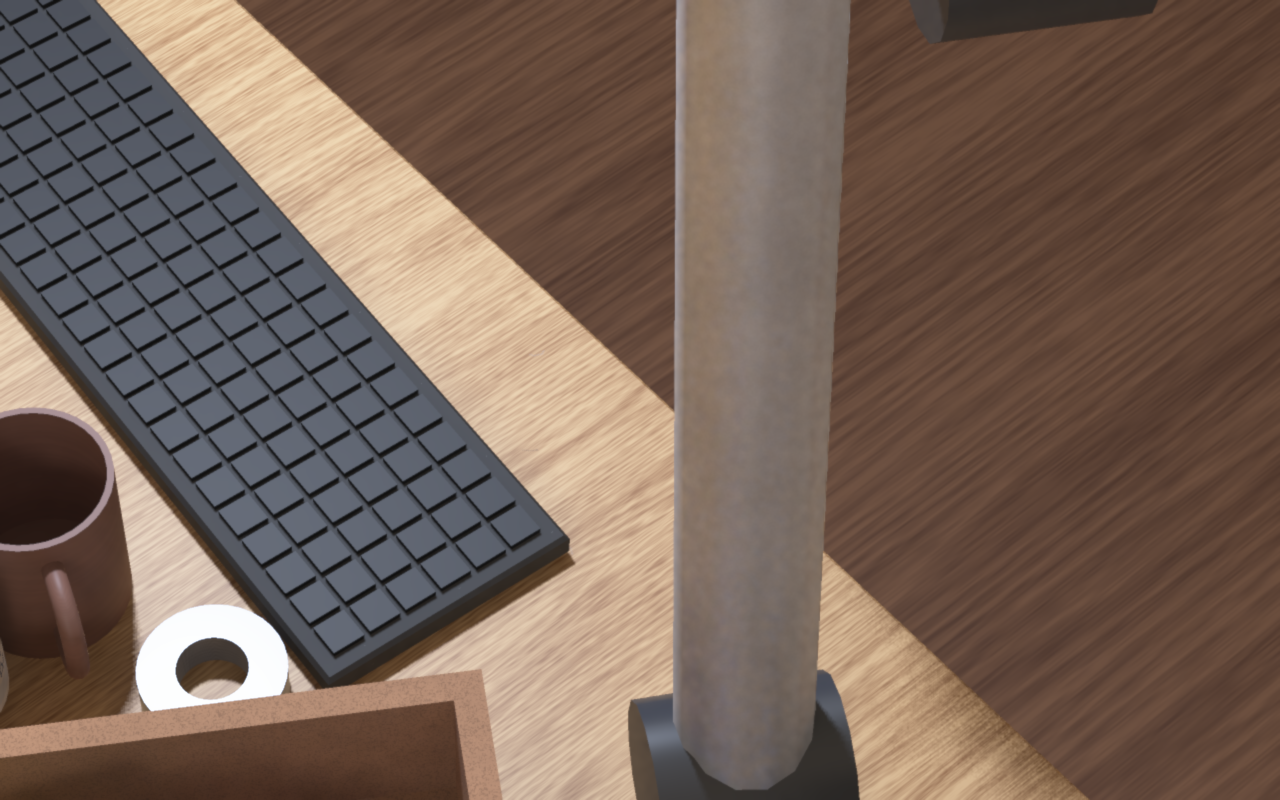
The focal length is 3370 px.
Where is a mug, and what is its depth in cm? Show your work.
Location: (70, 569)
Edges: (65, 669), (66, 413)
Apparent size = √((66 - 65)² + (669 - 413)²) = 256 px
Actual size ≈ 11.0 cm
Depth = focal length × actual size / apparent size = 3370 × 11.0 / 256 = 144.8 cm
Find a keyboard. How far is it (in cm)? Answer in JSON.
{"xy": [241, 359], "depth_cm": 156.1}
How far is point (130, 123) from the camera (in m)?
1.639
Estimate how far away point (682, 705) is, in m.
1.284
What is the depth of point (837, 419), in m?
2.508
